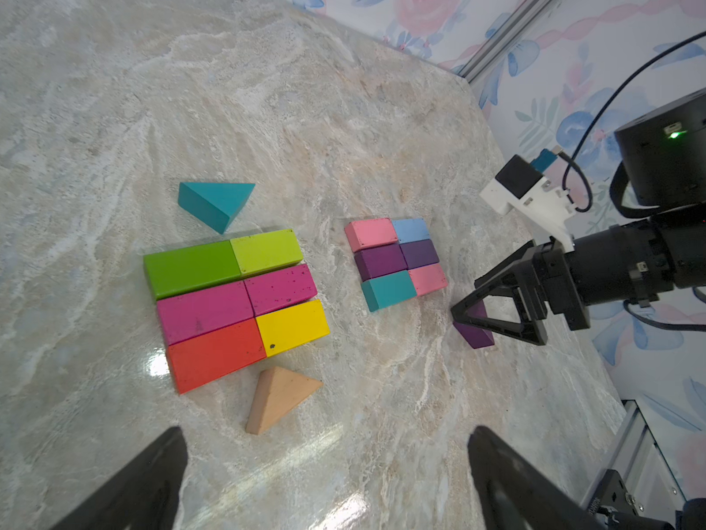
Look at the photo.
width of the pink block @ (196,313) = 2.8 centimeters
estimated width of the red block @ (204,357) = 2.9 centimeters
